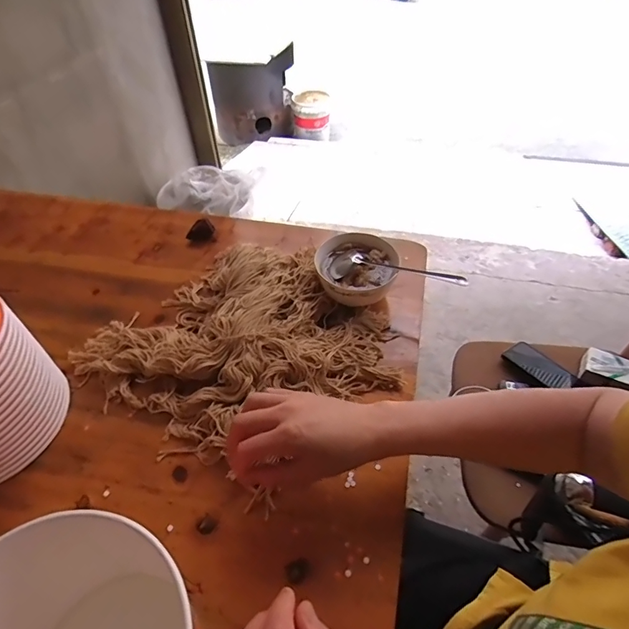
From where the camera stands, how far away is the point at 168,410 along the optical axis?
455 mm

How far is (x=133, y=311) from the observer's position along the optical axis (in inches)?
22.08

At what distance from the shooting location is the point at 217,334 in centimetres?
48.1

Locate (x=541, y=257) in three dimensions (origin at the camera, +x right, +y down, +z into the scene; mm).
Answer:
(879, -220, 1611)

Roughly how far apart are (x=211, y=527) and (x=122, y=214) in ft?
1.808

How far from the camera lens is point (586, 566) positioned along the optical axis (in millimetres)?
264

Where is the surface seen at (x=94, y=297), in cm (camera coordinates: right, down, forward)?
(-31.3, -2.4, 58.0)

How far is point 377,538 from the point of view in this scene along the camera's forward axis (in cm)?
37.7

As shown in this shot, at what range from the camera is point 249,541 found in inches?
14.91

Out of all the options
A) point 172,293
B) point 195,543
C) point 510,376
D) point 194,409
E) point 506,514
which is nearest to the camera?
point 195,543

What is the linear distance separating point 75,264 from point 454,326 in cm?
112.9

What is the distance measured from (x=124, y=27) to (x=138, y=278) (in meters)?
0.925

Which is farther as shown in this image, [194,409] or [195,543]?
[194,409]

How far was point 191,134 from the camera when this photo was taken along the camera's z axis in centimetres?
151.1

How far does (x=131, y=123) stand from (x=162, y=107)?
0.176 metres

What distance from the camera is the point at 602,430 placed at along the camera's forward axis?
1.121ft

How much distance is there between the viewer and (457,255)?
1.630 m

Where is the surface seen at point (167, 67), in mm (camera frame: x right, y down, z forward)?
(-470, -790, 1300)

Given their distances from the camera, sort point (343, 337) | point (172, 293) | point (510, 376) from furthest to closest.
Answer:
point (510, 376) > point (172, 293) > point (343, 337)

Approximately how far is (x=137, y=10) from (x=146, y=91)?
0.209 m

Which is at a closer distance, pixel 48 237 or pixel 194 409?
pixel 194 409

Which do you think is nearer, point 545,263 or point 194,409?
point 194,409

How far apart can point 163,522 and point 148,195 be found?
1.163 m
